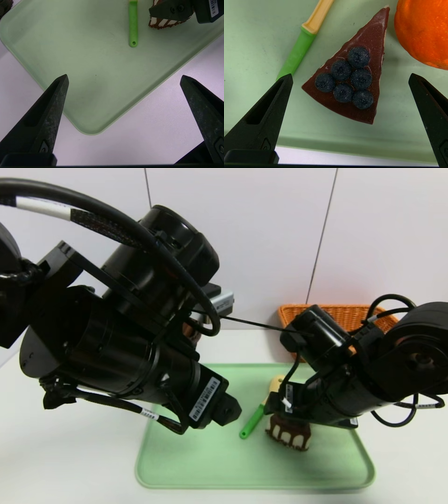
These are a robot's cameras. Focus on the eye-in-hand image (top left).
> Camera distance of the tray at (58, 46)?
27.5 cm
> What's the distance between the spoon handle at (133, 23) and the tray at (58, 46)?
14.1 cm
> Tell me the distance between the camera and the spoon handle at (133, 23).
26.1 cm
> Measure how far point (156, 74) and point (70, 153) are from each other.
22.0 cm
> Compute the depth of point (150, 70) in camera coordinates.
27.4 cm
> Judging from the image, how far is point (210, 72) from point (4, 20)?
38.2 cm
